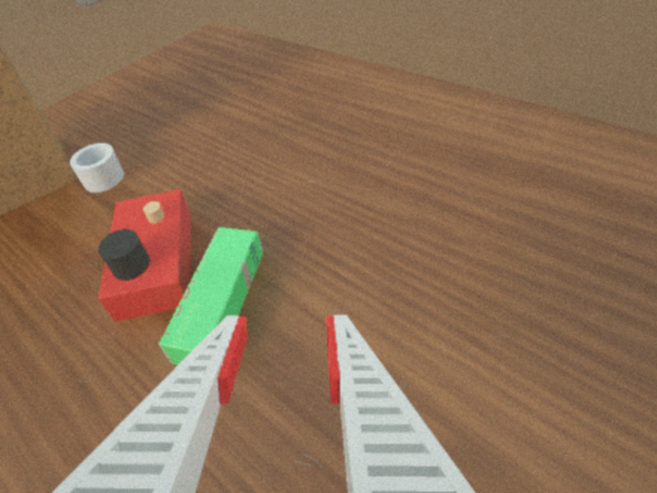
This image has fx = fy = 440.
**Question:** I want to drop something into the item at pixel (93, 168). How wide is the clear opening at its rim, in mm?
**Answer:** 23 millimeters

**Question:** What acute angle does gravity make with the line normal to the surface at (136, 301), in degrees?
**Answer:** 90 degrees

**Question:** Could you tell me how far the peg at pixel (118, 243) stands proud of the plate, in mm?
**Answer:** 19 millimeters

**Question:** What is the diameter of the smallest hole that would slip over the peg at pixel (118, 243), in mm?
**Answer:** 21 millimeters

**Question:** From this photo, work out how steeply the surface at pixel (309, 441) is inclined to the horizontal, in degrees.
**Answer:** 0 degrees

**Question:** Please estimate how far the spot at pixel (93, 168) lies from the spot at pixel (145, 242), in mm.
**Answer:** 98 millimeters

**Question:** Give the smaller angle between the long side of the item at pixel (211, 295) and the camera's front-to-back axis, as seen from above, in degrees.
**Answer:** 16 degrees

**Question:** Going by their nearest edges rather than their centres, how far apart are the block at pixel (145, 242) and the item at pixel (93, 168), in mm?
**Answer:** 49 millimeters

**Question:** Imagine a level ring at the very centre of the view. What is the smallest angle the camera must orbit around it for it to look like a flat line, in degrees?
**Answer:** 49 degrees

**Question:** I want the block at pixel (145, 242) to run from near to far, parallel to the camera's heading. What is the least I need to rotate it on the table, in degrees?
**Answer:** 8 degrees

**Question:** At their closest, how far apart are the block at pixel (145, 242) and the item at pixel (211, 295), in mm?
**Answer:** 5 millimeters

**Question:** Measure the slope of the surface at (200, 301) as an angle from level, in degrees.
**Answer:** 0 degrees

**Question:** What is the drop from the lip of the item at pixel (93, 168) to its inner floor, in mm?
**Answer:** 20 millimeters

